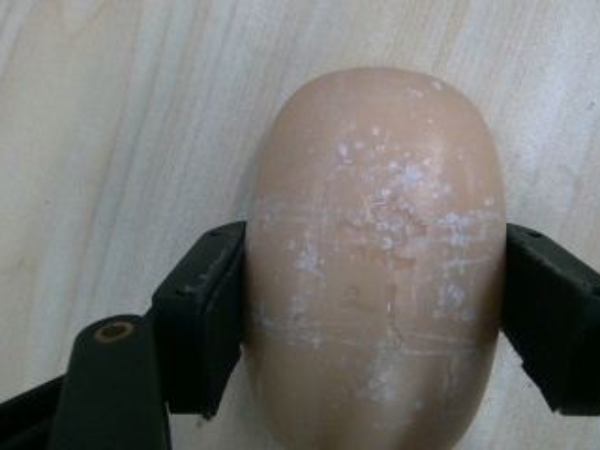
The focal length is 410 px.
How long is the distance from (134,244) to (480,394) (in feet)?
0.303

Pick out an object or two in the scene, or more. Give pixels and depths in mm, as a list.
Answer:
- tan oval bar [377,254]: 70 mm

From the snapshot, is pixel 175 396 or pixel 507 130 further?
pixel 507 130

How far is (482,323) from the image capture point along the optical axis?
73mm

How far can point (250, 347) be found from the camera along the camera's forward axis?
0.263ft

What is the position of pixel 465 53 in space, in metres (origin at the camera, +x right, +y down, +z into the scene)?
(0.045, -0.046, 0.105)

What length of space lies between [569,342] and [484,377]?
1.9cm

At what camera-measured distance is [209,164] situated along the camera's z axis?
0.112 metres

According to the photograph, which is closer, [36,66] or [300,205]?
[300,205]

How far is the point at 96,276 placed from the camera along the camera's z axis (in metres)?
0.115

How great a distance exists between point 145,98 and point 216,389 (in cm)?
8.1

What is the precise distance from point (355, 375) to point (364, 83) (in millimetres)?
54

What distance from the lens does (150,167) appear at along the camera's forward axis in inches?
4.46

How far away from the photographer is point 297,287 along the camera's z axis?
0.073 metres

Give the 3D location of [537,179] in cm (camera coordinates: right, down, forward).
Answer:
(6.3, -1.2, 10.3)

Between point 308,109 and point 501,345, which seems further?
point 501,345

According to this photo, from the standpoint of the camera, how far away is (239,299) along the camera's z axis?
3.20 inches

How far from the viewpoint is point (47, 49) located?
11.7 cm
